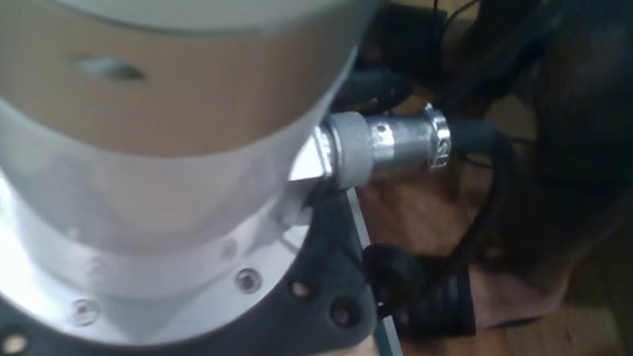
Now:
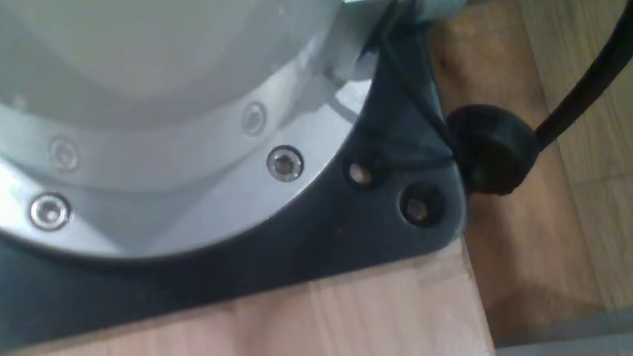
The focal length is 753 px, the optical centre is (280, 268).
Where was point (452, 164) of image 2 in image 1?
[366, 284]
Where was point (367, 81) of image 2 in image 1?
[305, 226]
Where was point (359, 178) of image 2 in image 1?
[300, 292]
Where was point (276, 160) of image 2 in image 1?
[242, 278]
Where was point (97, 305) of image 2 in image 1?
out of view
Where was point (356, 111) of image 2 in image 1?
[298, 245]
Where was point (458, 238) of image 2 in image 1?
[370, 336]
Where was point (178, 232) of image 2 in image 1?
[171, 328]
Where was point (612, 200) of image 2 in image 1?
[535, 321]
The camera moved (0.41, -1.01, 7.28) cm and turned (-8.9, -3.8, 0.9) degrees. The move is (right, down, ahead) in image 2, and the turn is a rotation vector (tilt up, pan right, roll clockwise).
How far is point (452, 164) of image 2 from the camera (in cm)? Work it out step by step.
Match in image 1: (366, 284)
Lens distortion: small
Without the rotation = (366, 284) rotated by (8.9, 3.8, -0.9) degrees = (417, 164)
Disparity in x = 417 - 452 = -35 px
Pixels from centre = 417 - 280 = 137 px
Depth = (focal length × move right - pixels from centre × move ahead) / disparity = (753 × 0.41 - 137 × 7.28) / (-35) = (308.73 - 997.36) / (-35) = -688.63 / (-35) = 19.7 cm
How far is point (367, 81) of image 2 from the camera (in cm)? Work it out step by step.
Match in image 1: (305, 226)
Lens distortion: small
Without the rotation = (305, 226) rotated by (8.9, 3.8, -0.9) degrees = (355, 105)
Disparity in y = 105 - 81 = 24 px
Pixels from centre = 105 - 268 = -163 px
Depth = (focal length × move down - pixels from centre × move ahead) / disparity = (753 × (-1.01) - (-163) × 7.28) / 24 = (-760.53 - (-1186.64)) / 24 = 426.11 / 24 = 17.8 cm
